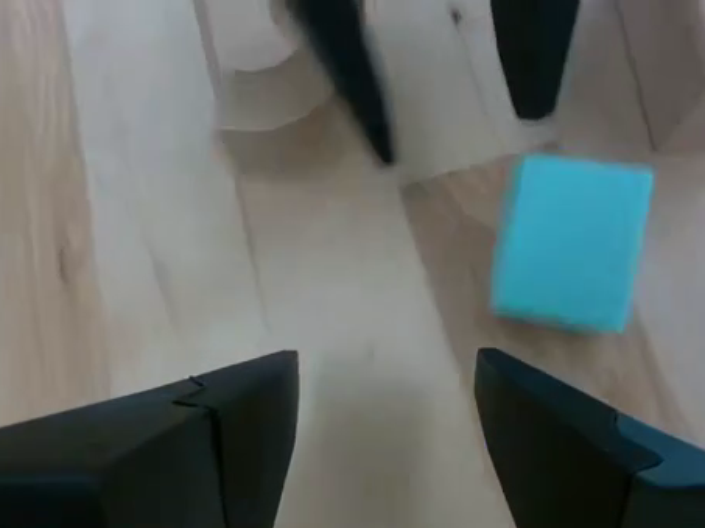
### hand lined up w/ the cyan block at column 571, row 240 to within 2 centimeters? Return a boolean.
false

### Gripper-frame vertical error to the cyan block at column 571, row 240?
up 2.5 centimeters

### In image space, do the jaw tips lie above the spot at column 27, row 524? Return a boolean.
true

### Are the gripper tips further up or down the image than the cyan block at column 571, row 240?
down

